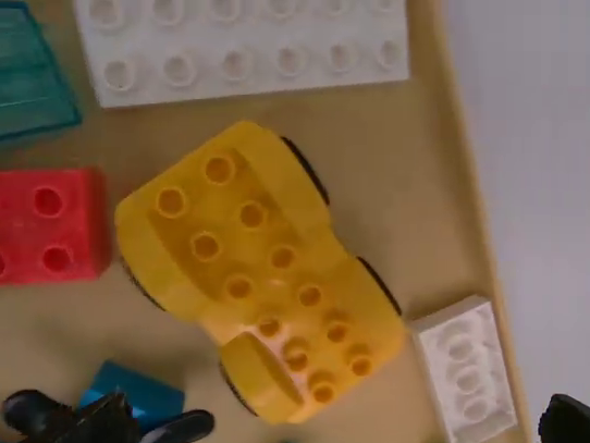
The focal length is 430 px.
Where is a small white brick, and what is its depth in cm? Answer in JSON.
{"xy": [466, 373], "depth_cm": 17.8}
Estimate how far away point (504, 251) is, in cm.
18.3
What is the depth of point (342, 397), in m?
0.179
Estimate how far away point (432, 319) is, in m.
0.172
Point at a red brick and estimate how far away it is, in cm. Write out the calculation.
Position in the image: (41, 228)
Endpoints: (42, 170), (44, 282)
Size in the image = sqrt((44 - 42)^2 + (282 - 170)^2) = 112 px
True size: about 3.2 cm
Depth = focal length * true size / size in the image = 430 * 3.2 / 112 = 12.3 cm
